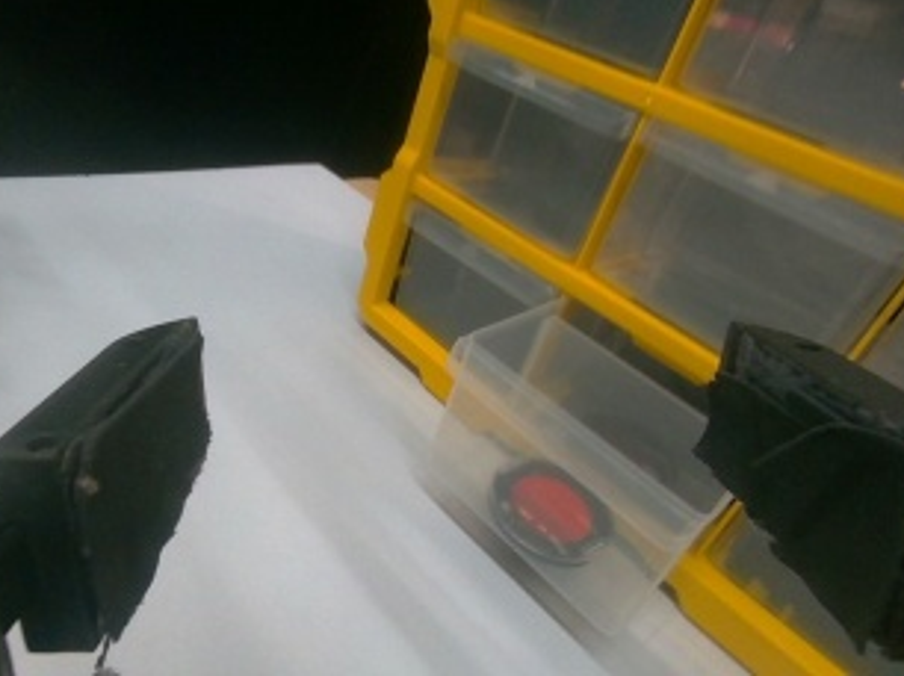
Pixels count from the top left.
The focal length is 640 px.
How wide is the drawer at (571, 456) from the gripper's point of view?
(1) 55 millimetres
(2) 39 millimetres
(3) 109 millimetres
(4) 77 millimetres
(3)

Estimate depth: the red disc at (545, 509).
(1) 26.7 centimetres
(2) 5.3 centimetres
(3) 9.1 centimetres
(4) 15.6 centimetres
(1)

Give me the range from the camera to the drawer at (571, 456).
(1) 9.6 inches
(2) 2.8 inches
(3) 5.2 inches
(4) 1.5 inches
(1)

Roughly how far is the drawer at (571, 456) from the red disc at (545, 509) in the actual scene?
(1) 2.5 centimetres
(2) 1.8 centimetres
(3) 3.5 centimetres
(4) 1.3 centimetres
(3)

